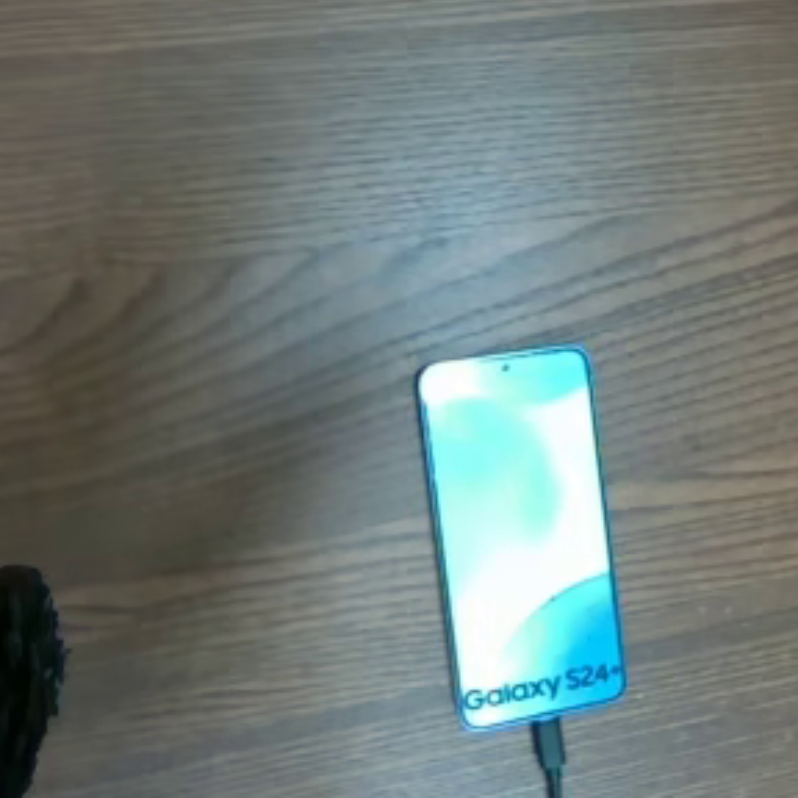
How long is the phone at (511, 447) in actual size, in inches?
Approx. 6.2 in.

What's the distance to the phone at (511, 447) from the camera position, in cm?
Approx. 39.0 cm.

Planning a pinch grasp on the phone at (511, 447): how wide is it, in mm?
Approx. 74 mm.

